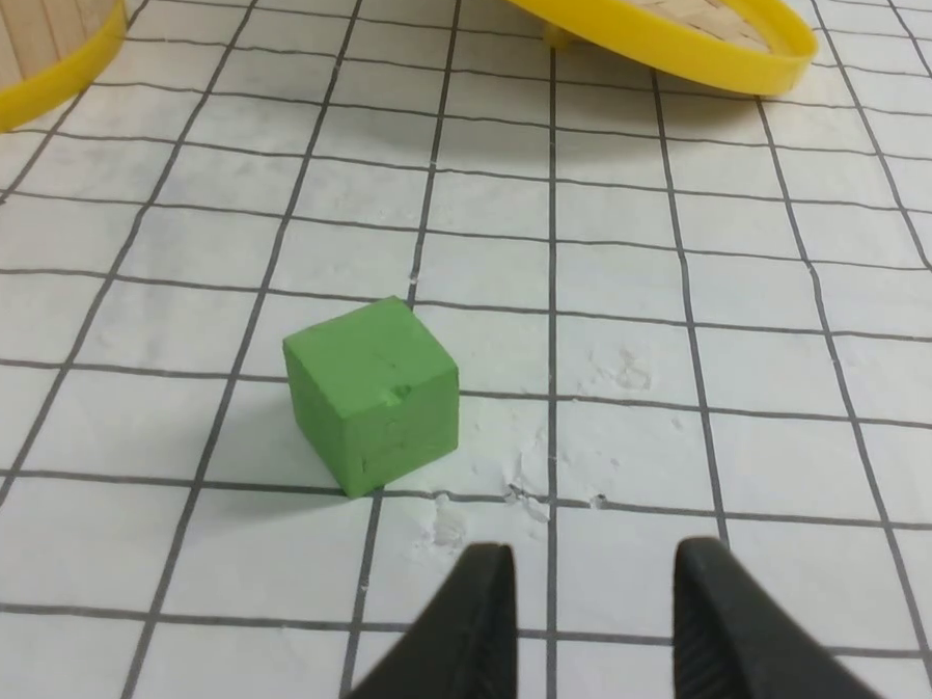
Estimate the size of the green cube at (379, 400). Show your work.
Real size ≈ 4.6 cm
Opposite edges: (339, 316), (412, 469)
Size in the image = sqrt((412 - 339)^2 + (469 - 316)^2) = 170 px
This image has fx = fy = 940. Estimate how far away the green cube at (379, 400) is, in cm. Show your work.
Distance = focal length * real size / size in the image = 940 * 4.6 / 170 = 25.4 cm
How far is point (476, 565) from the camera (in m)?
0.11
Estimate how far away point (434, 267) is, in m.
0.33
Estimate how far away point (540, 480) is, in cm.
26.5
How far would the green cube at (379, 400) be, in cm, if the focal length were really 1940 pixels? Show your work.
Distance = focal length * real size / size in the image = 1940 * 4.6 / 170 = 52.5 cm
